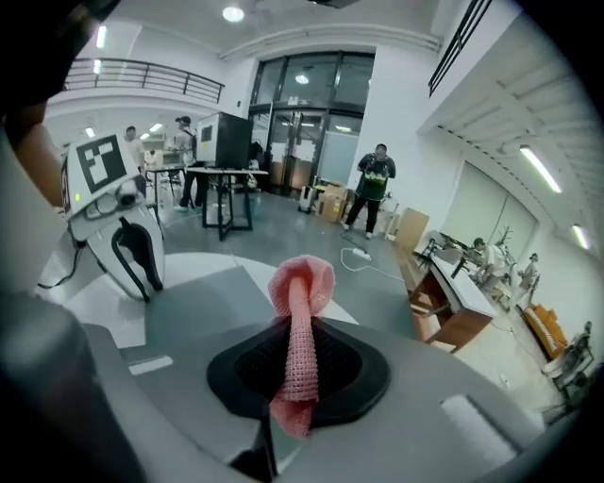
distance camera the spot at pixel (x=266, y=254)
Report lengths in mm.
Maybe 1507 mm.
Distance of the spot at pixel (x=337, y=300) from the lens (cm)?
Maybe 110.7 cm.
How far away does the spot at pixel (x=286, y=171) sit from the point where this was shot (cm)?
Estimated at 390.6 cm.
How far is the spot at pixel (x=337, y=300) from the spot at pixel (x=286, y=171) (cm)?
Around 392.3 cm, point to point.
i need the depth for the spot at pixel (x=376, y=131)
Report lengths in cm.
The spot at pixel (x=376, y=131) sits about 242.1 cm away.
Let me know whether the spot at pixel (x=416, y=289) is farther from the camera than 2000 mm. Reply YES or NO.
NO
